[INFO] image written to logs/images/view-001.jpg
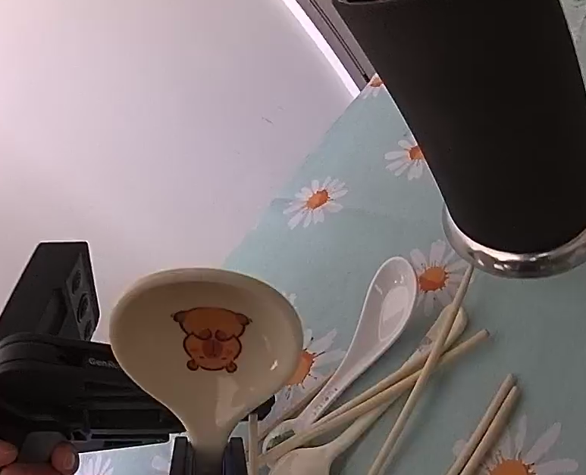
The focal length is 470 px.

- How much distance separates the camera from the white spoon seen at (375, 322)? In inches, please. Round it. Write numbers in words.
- eleven inches
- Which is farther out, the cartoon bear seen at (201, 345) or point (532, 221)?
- point (532, 221)
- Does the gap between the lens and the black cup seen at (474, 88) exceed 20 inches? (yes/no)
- no
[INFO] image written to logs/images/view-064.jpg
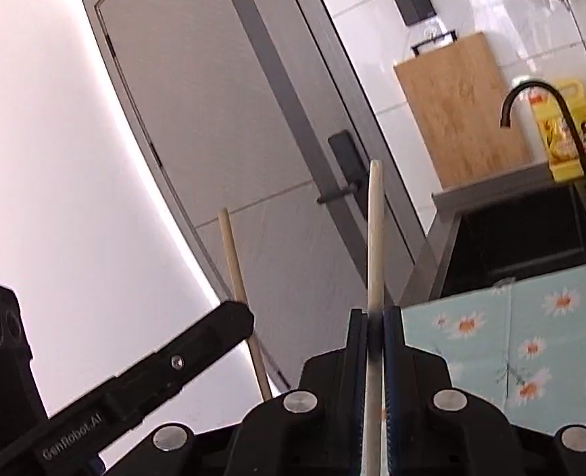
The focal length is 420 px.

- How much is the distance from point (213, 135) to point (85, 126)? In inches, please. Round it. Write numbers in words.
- twenty-one inches
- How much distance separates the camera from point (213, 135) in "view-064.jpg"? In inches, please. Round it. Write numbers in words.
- fifty-five inches
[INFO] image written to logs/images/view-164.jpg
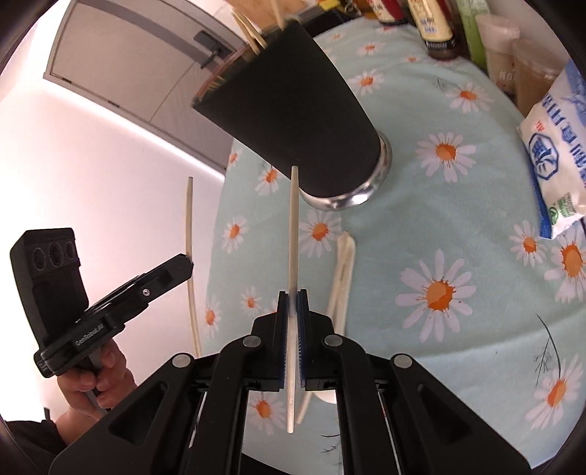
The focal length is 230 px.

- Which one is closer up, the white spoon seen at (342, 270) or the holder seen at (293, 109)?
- the holder
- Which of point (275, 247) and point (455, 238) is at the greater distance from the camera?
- point (275, 247)
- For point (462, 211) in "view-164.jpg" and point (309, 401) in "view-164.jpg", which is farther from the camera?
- point (309, 401) in "view-164.jpg"
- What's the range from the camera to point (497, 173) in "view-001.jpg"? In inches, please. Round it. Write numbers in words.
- eight inches
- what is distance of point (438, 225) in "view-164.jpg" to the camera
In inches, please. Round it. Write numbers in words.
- six inches
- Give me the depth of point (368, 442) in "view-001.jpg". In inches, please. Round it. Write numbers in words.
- nine inches
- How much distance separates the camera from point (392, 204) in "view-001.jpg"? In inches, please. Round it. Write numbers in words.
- thirteen inches
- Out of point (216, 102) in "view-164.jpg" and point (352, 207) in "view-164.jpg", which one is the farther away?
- point (352, 207) in "view-164.jpg"
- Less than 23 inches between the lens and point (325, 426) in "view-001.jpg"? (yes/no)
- yes
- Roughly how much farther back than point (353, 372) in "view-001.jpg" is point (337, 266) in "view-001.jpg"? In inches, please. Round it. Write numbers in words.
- three inches
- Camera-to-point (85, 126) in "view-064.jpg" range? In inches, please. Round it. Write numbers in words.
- fifty-six inches
